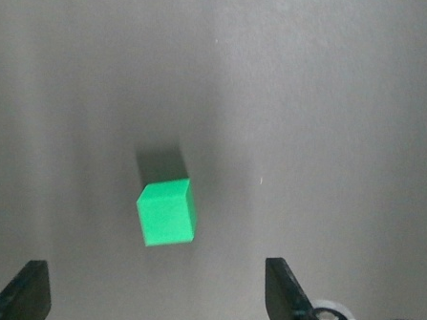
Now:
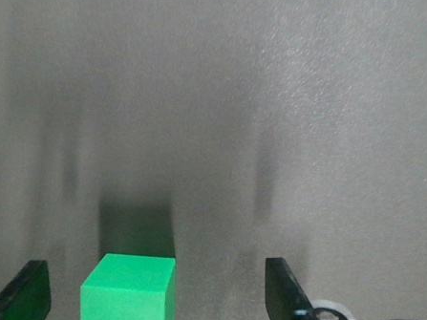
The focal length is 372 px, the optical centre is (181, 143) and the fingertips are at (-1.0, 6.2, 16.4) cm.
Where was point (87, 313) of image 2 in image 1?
[144, 216]
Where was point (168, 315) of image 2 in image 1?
[190, 208]
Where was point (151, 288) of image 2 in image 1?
[177, 193]
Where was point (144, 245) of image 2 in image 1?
[169, 173]
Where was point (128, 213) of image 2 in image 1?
[154, 156]
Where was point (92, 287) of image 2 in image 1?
[143, 201]
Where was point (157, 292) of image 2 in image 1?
[181, 196]
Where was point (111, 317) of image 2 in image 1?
[157, 215]
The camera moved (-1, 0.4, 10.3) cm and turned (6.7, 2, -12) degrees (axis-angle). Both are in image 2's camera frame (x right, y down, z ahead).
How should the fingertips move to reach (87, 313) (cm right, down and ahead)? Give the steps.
In image 1: (144, 216)
Lens distortion: small
With the camera's turn undone = (144, 216) rotated by (-6.7, -2, 12) degrees = (110, 251)
Disparity in y = 251 − 313 = -62 px
Pixels from centre = 251 − 143 = 108 px
Depth = (focal length × move down − pixels from centre × move ahead) ÷ disparity = (372 × 0.4 − 108 × 10.3) ÷ (-62) = (148.8 − 1112.4) ÷ (-62) = -963.6 ÷ (-62) = 15.5 cm
Right of the camera = (x − centre x) × depth ÷ focal length = (87 − 181) × 15.5 ÷ 372 = -3.9 cm
Down from the camera = (y − centre y) × depth ÷ focal length = (313 − 143) × 15.5 ÷ 372 = 7.1 cm
From the fingertips = (right, down, depth) − fingertips = (-3.9, 7.1, 15.5) − (-1.0, 6.2, 16.4) = (-2.9, 0.9, -0.9) cm
Between the fingers? maybe
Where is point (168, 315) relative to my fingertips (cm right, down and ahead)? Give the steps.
In image 1: (190, 208)
Lens distortion: small
With the camera's turn undone = (190, 208) rotated by (-6.7, -2, 12) degrees = (158, 253)
Disparity in y = 253 − 315 = -62 px
Pixels from centre = 253 − 143 = 110 px
Depth = (focal length × move down − pixels from centre × move ahead) ÷ disparity = (372 × 0.4 − 110 × 10.3) ÷ (-62) = (148.8 − 1133) ÷ (-62) = -984.2 ÷ (-62) = 15.9 cm
Right of the camera = (x − centre x) × depth ÷ focal length = (168 − 181) × 15.9 ÷ 372 = -0.6 cm
Down from the camera = (y − centre y) × depth ÷ focal length = (315 − 143) × 15.9 ÷ 372 = 7.4 cm
From the fingertips = (right, down, depth) − fingertips = (-0.6, 7.4, 15.9) − (-1.0, 6.2, 16.4) = (0.4, 1.2, -0.5) cm
Between the fingers? maybe
